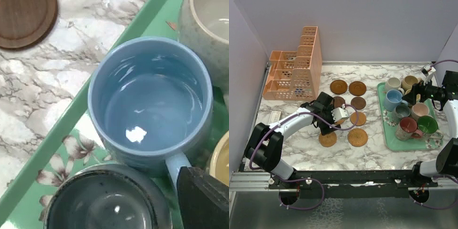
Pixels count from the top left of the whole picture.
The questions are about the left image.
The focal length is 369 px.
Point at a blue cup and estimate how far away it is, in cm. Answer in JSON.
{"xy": [150, 104], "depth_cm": 34.9}
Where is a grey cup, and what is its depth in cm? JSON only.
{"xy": [107, 225], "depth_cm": 32.9}
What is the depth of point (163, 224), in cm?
25.6
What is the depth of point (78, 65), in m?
0.382
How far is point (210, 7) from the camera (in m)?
0.321
